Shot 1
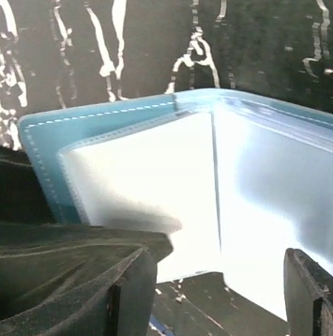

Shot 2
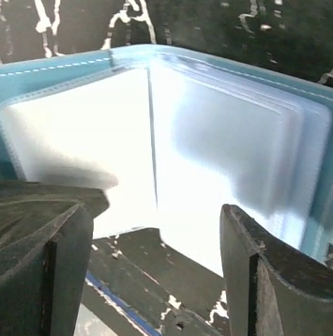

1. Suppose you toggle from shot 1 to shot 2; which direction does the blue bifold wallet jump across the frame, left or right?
Left
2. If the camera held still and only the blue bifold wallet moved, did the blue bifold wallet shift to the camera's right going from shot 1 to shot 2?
No
